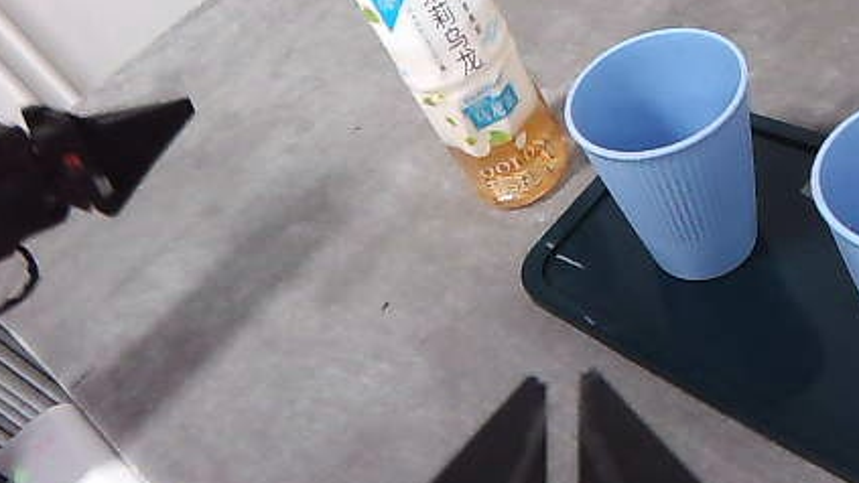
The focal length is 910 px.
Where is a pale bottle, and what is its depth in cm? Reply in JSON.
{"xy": [445, 45], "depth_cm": 44.5}
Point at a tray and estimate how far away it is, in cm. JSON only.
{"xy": [788, 382], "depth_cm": 40.2}
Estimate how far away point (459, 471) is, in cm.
9.3
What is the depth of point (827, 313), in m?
0.419
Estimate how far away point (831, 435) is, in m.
0.380
